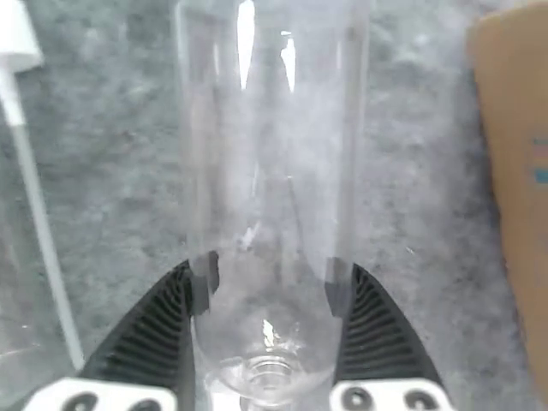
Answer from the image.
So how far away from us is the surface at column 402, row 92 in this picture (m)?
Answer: 0.137
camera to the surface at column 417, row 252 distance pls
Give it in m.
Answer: 0.149
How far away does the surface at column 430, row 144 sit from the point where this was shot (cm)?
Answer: 14.1
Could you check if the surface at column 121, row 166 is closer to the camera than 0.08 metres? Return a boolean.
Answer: false
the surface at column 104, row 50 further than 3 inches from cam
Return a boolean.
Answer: true
